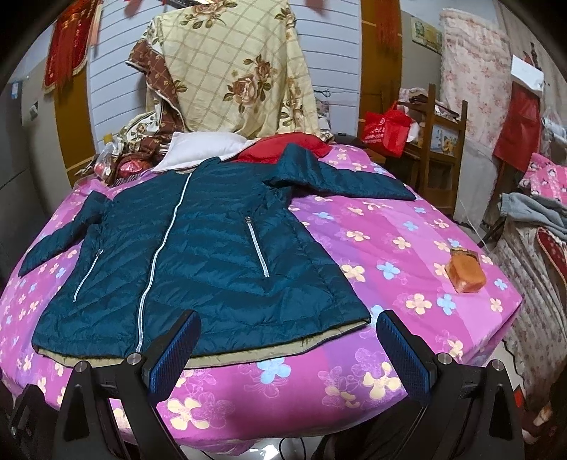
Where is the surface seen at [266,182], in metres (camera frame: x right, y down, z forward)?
(-0.050, -0.178, 0.553)

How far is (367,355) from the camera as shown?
0.749 ft

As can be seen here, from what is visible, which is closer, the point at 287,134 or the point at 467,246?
the point at 467,246

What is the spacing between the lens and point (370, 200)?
0.536 metres

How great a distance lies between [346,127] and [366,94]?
28.9 cm

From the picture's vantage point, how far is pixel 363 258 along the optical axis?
1.177 feet

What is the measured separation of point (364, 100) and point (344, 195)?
1.109 metres

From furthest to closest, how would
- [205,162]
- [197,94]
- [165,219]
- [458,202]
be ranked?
[458,202]
[197,94]
[205,162]
[165,219]

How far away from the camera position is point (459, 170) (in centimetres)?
104.9

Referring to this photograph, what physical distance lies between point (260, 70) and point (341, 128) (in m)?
0.673

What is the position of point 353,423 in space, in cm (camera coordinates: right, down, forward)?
(7.7, 19.5, 18.0)

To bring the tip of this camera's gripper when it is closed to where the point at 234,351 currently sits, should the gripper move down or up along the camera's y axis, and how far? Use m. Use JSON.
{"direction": "down", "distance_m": 0.082}

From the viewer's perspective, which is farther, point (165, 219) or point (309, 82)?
point (309, 82)

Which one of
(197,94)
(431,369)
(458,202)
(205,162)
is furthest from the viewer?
(458,202)

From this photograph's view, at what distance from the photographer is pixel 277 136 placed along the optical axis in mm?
838

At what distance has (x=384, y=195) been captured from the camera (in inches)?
21.54

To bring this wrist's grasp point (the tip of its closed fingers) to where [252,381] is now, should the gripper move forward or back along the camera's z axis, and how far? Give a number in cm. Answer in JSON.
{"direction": "forward", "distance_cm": 8.0}

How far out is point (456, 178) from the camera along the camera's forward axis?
109.6 centimetres

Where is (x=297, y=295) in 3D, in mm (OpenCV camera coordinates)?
(16, 59, 279)

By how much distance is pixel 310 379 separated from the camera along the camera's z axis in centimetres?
21.2

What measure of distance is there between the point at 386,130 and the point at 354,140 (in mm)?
254

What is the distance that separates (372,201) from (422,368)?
533mm

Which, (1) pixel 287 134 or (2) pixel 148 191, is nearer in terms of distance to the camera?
(2) pixel 148 191

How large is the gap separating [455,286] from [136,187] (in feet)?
2.864

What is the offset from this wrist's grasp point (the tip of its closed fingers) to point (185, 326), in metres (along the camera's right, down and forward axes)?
(-0.047, -0.001, -0.040)

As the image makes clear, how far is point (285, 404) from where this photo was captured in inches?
7.51

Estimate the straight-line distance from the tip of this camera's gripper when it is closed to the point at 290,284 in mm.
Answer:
168
